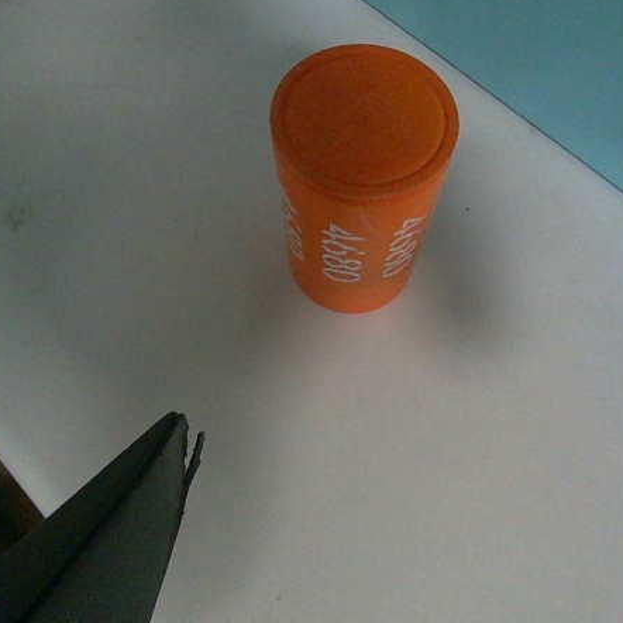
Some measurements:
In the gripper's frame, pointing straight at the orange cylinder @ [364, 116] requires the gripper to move up.
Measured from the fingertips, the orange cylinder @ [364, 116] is 7.5 centimetres away.
